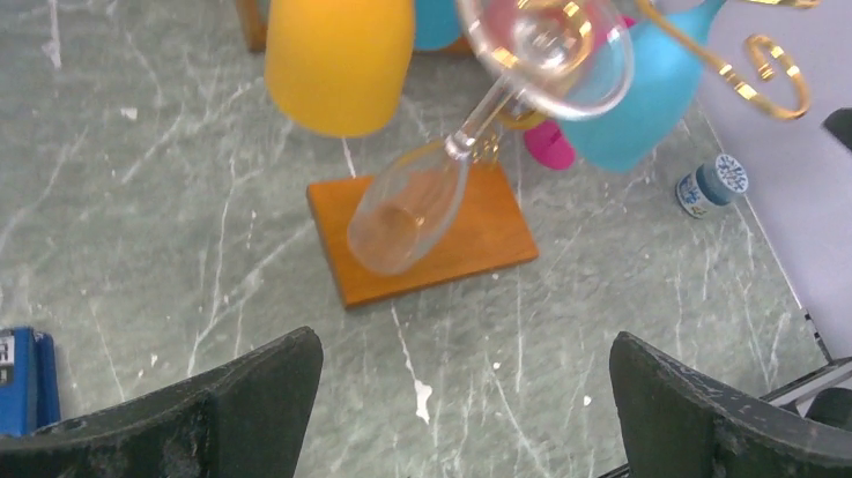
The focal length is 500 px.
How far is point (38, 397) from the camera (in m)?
0.324
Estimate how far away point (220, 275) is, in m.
0.412
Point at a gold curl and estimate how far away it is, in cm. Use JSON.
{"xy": [760, 43], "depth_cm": 22.8}
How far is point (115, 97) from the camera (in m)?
0.430
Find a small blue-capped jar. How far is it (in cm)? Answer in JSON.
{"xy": [711, 187], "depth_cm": 65.2}
